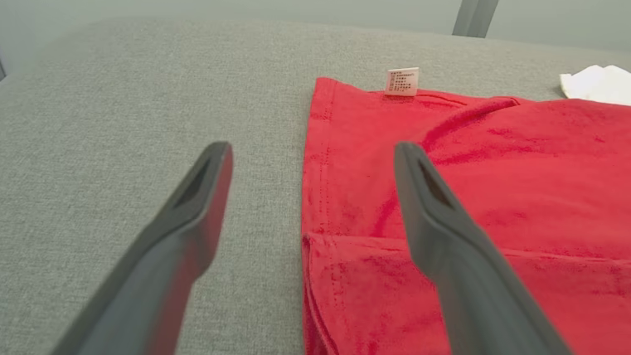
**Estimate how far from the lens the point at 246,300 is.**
21.5 centimeters

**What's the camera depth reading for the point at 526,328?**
6.4 centimeters

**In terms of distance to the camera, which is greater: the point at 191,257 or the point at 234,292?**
The point at 234,292

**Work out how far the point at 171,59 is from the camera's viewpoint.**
37.7 centimeters

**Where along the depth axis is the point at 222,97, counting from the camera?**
33.1 centimeters

